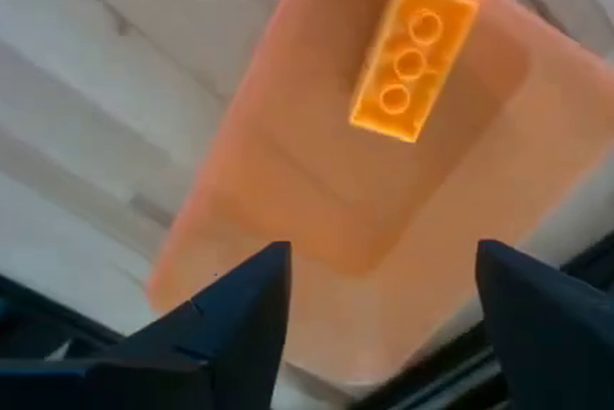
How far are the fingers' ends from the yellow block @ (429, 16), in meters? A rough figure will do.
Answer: 0.10 meters
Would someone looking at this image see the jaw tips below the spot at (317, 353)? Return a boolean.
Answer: False
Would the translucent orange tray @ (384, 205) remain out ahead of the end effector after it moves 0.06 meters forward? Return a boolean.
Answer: True
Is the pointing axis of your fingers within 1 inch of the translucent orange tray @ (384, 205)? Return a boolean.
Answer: False
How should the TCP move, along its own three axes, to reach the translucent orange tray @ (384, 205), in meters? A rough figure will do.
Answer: 0.01 meters right, 0.04 meters down, 0.14 meters forward
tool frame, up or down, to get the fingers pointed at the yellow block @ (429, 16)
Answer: Up
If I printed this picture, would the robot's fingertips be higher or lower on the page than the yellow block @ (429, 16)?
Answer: Lower
